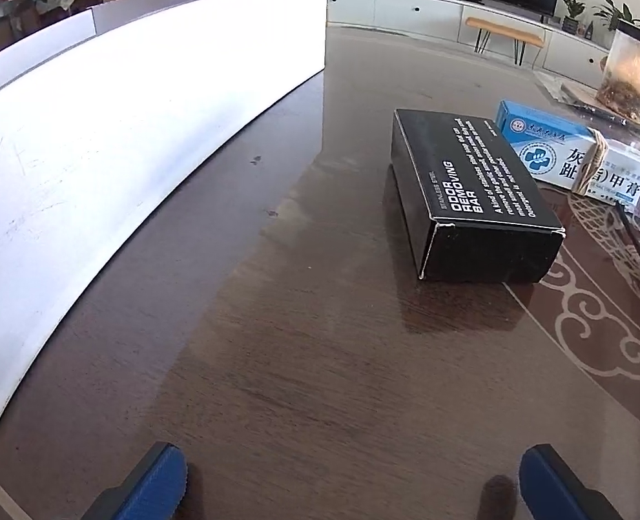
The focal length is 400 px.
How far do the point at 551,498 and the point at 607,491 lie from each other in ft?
0.163

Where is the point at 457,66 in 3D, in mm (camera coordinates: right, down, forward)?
(154, -237, 413)

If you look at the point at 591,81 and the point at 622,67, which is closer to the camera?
the point at 622,67

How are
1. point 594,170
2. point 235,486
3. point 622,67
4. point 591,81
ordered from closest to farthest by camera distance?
point 235,486, point 594,170, point 622,67, point 591,81

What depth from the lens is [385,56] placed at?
1.372 feet

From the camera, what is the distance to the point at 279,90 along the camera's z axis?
30.0 centimetres

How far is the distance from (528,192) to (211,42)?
0.183m

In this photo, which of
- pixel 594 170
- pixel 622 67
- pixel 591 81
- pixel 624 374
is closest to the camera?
pixel 624 374

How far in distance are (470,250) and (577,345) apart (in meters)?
0.062

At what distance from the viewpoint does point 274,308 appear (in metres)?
0.153

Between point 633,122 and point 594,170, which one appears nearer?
point 594,170

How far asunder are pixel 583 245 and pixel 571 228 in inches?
0.52

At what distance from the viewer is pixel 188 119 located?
20.5 cm

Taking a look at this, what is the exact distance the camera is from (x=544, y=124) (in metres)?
0.198

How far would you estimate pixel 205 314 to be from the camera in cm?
15.1

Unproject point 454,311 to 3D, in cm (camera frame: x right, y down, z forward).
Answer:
(5.4, 2.0, 15.1)

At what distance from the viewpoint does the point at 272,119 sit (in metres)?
0.279

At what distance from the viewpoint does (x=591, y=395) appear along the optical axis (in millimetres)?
122

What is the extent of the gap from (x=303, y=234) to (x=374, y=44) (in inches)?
15.52

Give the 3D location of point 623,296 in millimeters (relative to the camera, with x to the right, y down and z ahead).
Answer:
(153, 12, 159)

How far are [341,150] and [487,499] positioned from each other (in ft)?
0.672

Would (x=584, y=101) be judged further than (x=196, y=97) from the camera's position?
Yes

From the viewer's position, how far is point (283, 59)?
286 millimetres
